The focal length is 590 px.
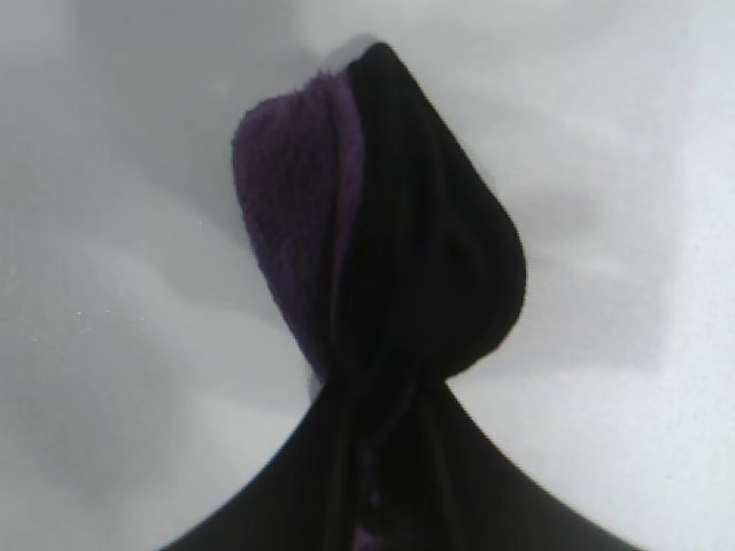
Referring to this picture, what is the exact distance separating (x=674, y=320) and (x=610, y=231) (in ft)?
0.093

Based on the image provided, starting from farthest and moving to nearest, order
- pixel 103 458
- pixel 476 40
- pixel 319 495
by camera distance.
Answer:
pixel 103 458 → pixel 476 40 → pixel 319 495

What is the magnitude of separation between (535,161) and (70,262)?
13.1cm

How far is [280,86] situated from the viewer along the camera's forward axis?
0.146m

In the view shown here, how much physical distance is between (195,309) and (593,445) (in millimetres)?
116

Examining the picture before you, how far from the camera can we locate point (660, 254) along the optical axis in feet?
0.471

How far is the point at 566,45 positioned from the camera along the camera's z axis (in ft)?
0.438

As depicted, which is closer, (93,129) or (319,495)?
(319,495)

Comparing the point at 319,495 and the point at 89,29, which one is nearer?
the point at 319,495

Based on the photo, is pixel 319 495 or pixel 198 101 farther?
pixel 198 101

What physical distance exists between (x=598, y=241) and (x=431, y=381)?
6.3 cm

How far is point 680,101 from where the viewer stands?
5.24 inches

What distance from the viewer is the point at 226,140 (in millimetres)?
152

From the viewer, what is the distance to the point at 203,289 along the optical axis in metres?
0.166

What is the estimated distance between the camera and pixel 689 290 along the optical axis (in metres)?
0.145

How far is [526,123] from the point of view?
0.458 ft

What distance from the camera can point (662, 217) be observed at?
14.1cm

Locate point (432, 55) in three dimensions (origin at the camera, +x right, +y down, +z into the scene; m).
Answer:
(0.014, -0.048, 0.138)

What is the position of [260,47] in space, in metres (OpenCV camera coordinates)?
(-0.027, -0.052, 0.144)

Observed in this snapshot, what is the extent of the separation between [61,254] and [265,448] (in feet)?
0.269

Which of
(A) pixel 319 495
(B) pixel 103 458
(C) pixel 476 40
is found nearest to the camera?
(A) pixel 319 495

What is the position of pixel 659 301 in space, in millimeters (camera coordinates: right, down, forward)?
(71, 10, 147)

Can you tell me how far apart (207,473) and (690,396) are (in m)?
0.140
